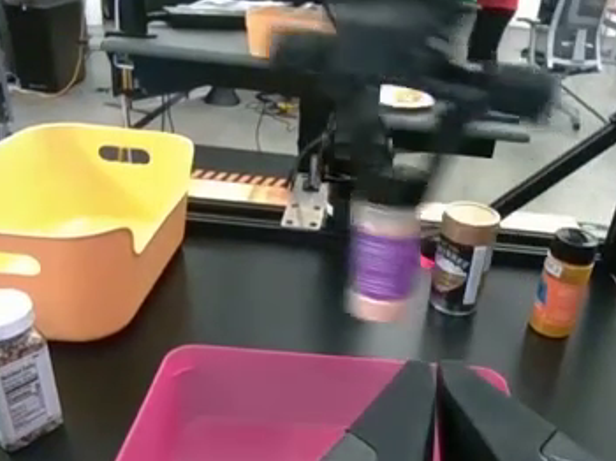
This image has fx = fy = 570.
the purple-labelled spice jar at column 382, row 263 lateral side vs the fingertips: Left
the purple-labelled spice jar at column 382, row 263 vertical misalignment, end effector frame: Down by 0.067 m
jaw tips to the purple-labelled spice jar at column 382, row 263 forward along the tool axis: 0.284 m
